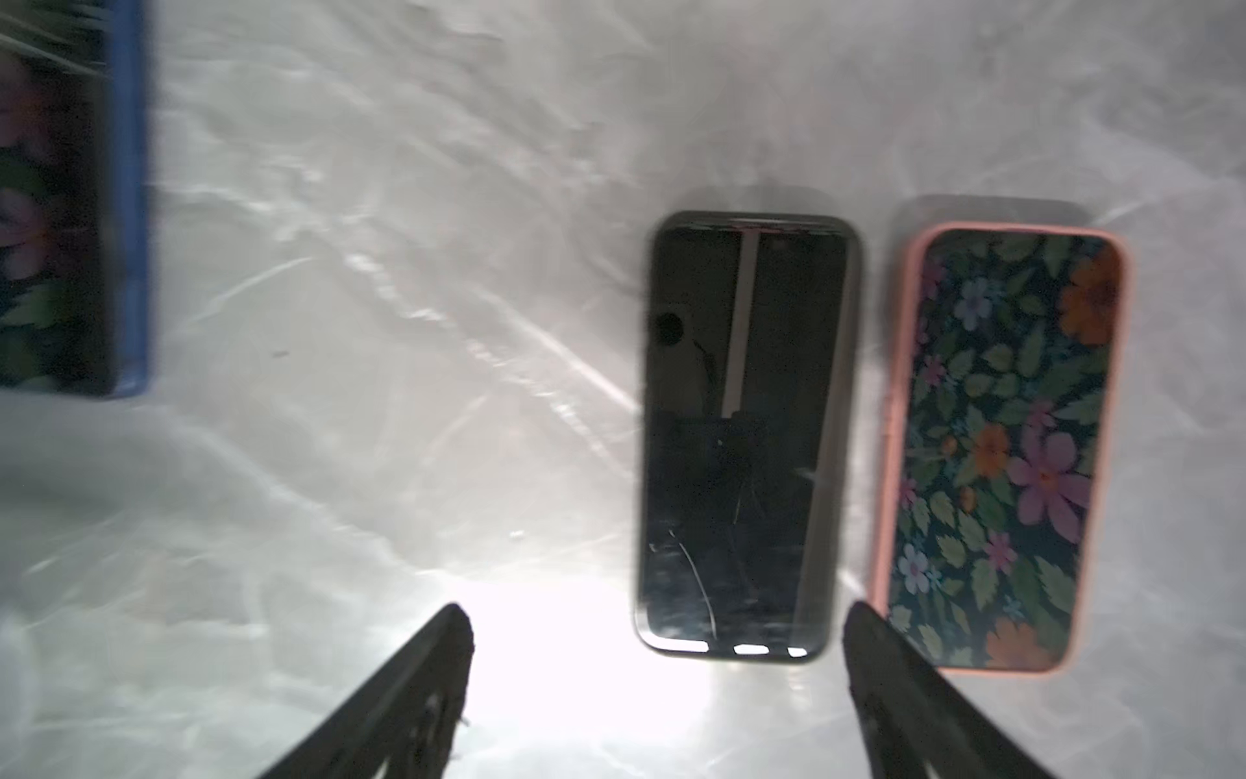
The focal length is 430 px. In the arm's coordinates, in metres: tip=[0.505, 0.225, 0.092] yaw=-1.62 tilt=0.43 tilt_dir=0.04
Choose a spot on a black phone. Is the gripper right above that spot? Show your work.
Black phone: pixel (745, 432)
Going straight down, the gripper lands at: (652, 517)
Offset right in the picture ≈ 0.034 m
Offset up in the picture ≈ 0.030 m
Picture right, in the arm's axes = (cos(yaw), sin(yaw)) = (cos(-1.62), sin(-1.62)) = (-0.049, -0.999)
Picture up, in the arm's axes = (-sin(yaw), cos(yaw)) = (0.999, -0.049)
Move = offset right · picture right + offset up · picture up = 0.034 · (-0.049, -0.999) + 0.030 · (0.999, -0.049) = (0.028, -0.035) m
Target = tip + move = (0.505, 0.225) + (0.028, -0.035) = (0.533, 0.190) m
Length of the move = √(0.028² + (-0.035)²) = 0.045 m
Lined up (within 0.02 m)? 0.045 ≥ 0.02, so no
